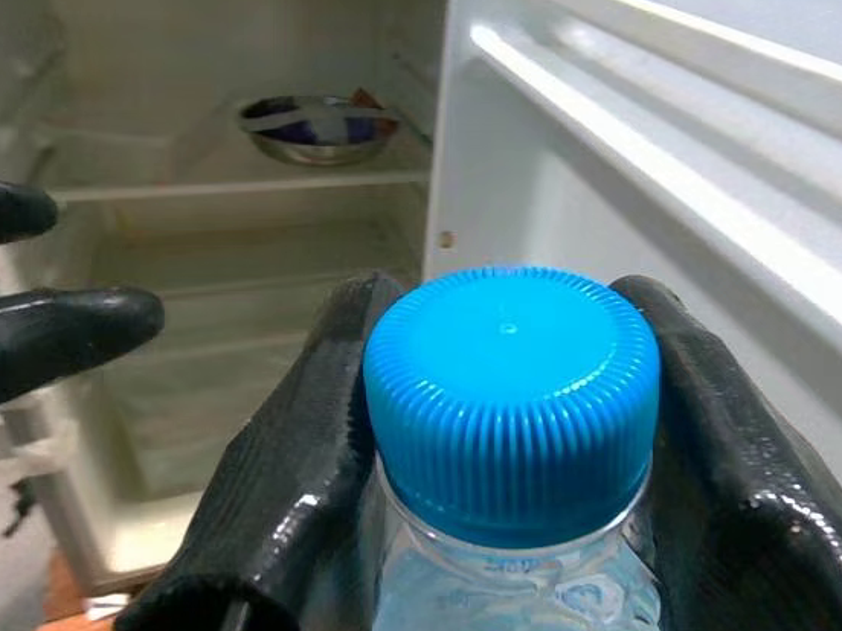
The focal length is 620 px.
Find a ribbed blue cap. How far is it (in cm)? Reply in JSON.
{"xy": [513, 377], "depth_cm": 6.2}
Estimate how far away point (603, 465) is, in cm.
6.1
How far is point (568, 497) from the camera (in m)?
0.061
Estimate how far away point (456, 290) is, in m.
0.077
